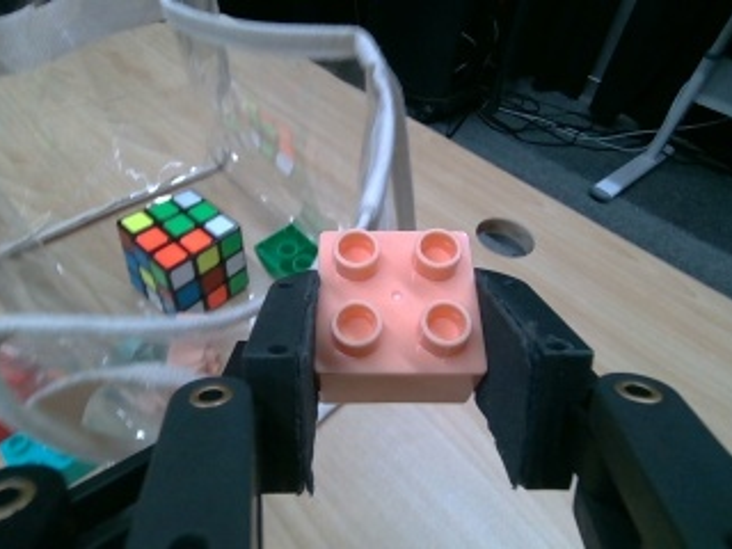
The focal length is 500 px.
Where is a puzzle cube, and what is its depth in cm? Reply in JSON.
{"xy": [181, 239], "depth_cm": 29.8}
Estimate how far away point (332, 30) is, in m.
0.175
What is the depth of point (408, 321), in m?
0.096
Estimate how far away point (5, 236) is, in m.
0.360
